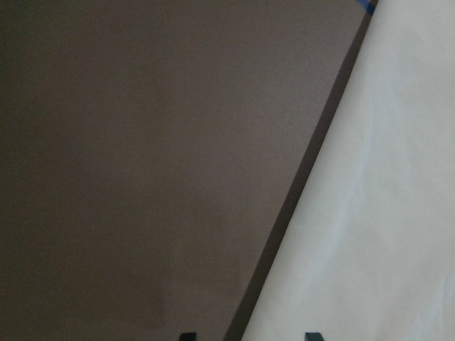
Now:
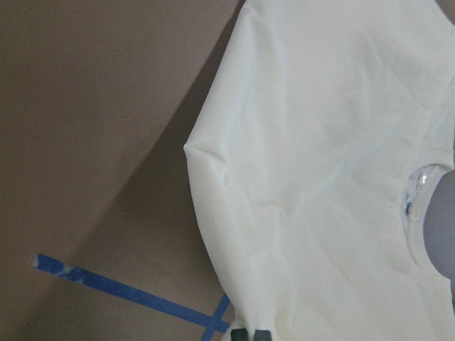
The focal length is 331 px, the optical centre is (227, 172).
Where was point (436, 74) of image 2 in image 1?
out of view
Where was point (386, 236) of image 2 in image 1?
out of view
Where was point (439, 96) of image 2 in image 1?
out of view
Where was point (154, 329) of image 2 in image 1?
out of view
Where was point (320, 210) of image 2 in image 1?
out of view
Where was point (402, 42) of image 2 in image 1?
out of view
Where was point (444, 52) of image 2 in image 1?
out of view
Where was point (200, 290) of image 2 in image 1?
out of view
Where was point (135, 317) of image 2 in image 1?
out of view
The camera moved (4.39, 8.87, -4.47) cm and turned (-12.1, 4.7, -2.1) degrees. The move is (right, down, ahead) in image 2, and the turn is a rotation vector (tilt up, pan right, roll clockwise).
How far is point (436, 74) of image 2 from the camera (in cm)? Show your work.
Match in image 1: out of view, so can't triangulate
Estimated depth ~ 39.5 cm
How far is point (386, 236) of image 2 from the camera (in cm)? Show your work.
Match in image 1: out of view, so can't triangulate
Estimated depth ~ 35.7 cm
